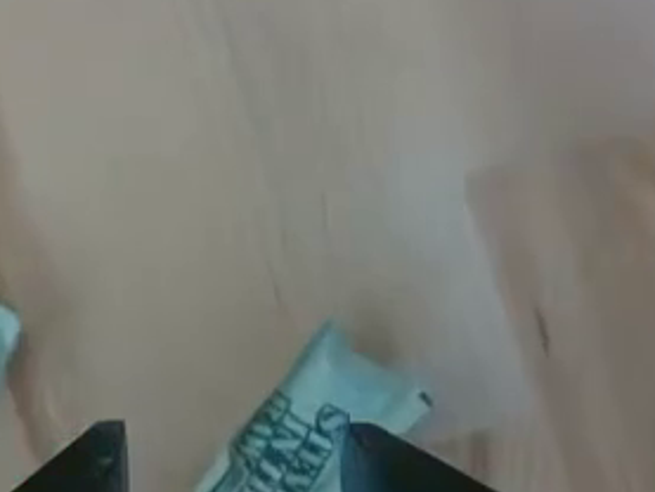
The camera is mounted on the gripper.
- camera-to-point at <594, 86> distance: 17 centimetres
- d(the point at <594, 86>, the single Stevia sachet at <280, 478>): 10 centimetres
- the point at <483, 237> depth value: 16 centimetres
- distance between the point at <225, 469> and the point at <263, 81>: 8 centimetres
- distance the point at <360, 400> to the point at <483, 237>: 4 centimetres
